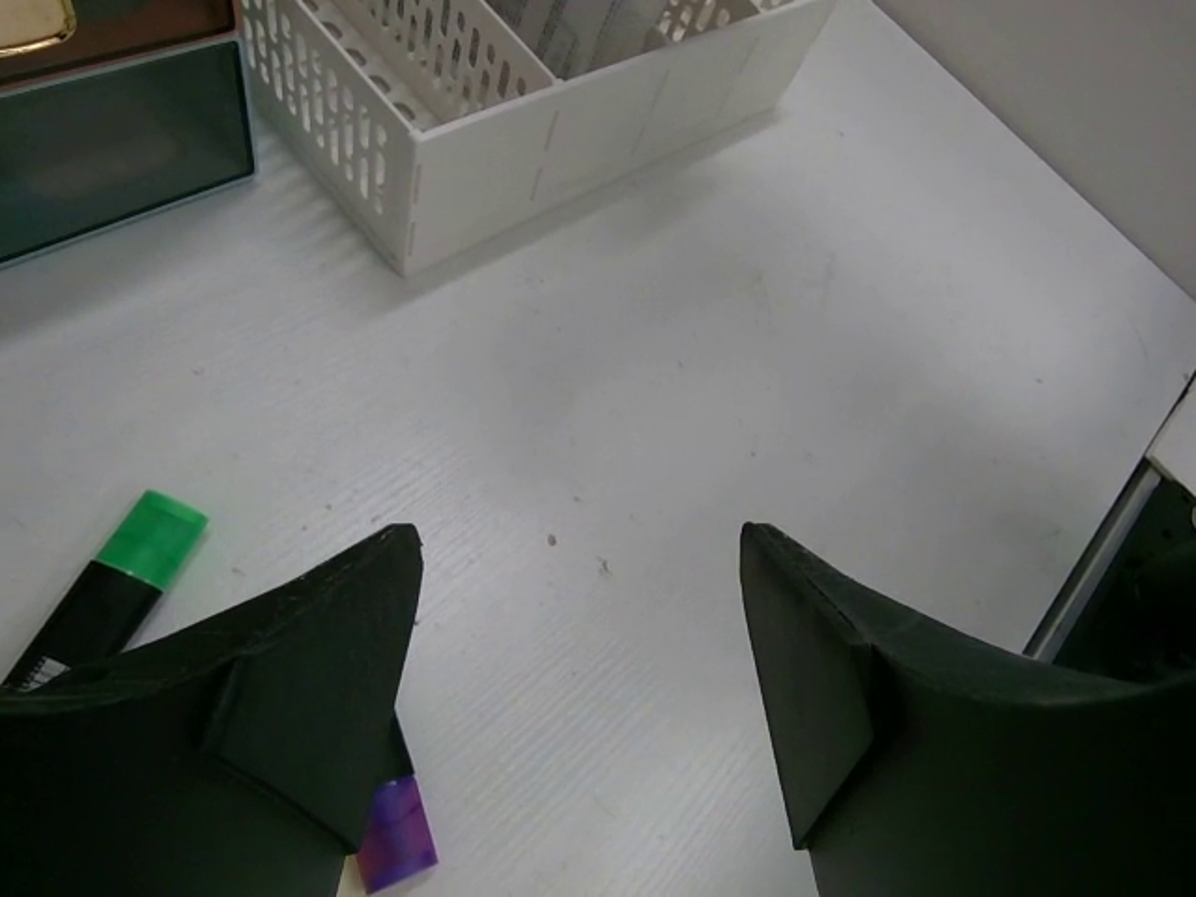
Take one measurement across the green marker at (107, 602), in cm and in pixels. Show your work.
Actual span ≈ 2.7 cm
Edges: (77, 581), (139, 626)
Apparent span = √((139 − 77)² + (626 − 581)²) = 77 px
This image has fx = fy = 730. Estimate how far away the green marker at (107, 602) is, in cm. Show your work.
Distance from the camera = focal length × actual span / apparent span = 730 × 2.7 / 77 = 25.6 cm
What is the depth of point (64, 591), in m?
0.268
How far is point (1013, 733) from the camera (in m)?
0.049
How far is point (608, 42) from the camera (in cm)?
36.5
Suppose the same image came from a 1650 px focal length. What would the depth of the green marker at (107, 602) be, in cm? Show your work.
Distance from the camera = focal length × actual span / apparent span = 1650 × 2.7 / 77 = 57.9 cm
